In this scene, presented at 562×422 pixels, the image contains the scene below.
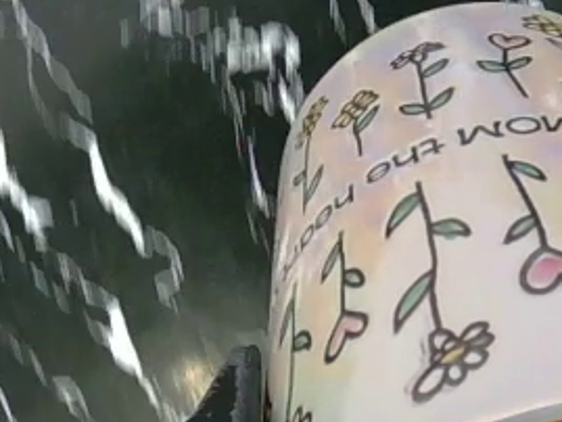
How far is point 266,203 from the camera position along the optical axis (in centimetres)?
35.8

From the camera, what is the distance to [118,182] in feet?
1.210

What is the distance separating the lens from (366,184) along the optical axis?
0.122 metres

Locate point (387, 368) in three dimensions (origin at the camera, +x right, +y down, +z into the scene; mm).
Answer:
(12, 18, 91)

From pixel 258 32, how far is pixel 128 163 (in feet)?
0.265

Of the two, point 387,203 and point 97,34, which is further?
point 97,34

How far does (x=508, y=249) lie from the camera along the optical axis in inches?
3.78

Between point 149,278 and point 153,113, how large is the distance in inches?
2.89

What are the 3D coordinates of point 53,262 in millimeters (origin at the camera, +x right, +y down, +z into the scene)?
(-104, 24, 378)

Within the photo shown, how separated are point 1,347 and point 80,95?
0.410 feet

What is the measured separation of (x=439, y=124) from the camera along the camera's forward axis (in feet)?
0.411

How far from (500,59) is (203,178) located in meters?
0.234

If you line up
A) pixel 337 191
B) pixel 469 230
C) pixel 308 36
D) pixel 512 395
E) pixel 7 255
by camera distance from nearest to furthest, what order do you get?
pixel 512 395, pixel 469 230, pixel 337 191, pixel 308 36, pixel 7 255

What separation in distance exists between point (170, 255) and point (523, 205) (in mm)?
278

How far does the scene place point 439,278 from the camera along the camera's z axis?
0.317 ft

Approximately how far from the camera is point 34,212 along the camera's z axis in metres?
0.377

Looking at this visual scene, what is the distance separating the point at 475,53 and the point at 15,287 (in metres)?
0.293

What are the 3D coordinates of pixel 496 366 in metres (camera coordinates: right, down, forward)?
(0.022, 0.016, 0.082)

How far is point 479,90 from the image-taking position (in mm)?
131

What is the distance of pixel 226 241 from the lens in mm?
363

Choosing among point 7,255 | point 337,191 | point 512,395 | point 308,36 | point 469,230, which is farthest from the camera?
point 7,255

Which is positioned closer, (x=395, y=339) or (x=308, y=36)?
(x=395, y=339)
